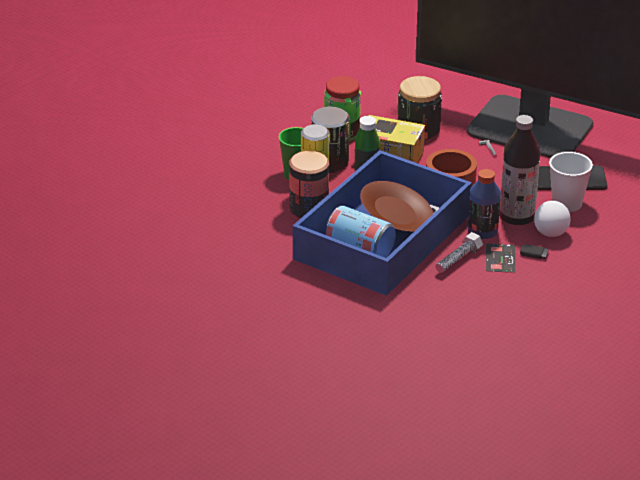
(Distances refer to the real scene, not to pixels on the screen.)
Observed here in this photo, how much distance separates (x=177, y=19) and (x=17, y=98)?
1.487ft

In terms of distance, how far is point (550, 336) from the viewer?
11.620 feet

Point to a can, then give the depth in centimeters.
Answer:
[361,231], 367.9 centimeters

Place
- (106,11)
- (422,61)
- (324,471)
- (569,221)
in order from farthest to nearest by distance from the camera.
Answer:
(106,11) > (422,61) > (569,221) > (324,471)

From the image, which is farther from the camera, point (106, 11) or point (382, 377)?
point (106, 11)

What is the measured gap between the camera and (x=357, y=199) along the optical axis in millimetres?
3854

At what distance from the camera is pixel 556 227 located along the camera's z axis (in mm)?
3746

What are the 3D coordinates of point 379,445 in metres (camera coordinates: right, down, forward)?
(0.096, 0.332, 3.305)

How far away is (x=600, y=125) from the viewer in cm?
410.4

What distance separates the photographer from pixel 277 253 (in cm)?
373.7

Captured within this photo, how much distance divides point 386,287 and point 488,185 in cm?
28.3

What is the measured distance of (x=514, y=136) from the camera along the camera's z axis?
12.254 ft

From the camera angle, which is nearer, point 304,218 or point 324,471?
point 324,471

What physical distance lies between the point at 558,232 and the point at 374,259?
376 millimetres

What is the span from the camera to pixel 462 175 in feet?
12.680

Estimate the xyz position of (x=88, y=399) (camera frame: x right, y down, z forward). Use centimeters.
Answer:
(-38.4, 26.5, 339.4)

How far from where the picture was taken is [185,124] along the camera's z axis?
4095mm

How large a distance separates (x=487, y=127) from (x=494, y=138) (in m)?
0.042
